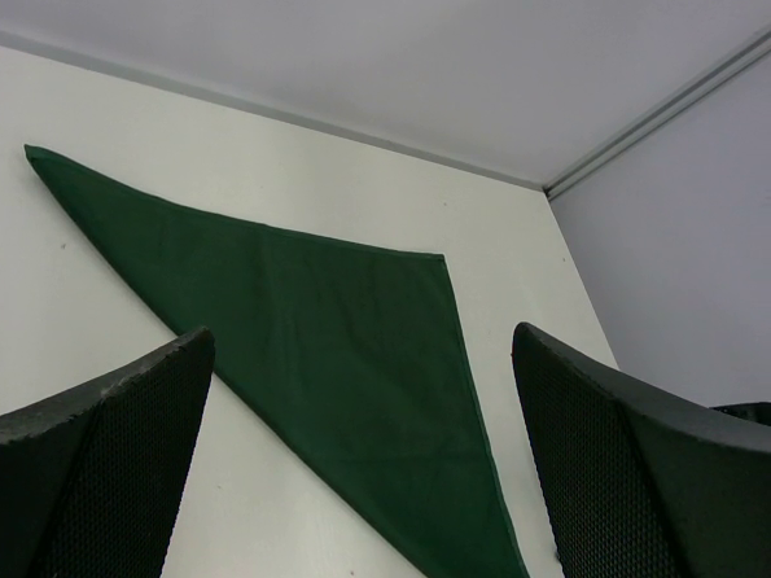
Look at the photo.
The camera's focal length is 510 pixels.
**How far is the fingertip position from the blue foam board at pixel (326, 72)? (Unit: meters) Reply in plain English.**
The camera can't see the blue foam board from here.

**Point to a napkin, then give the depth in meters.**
(318, 333), 0.513 metres

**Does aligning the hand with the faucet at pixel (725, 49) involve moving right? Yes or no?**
I can't tell, because I don't see any faucet.

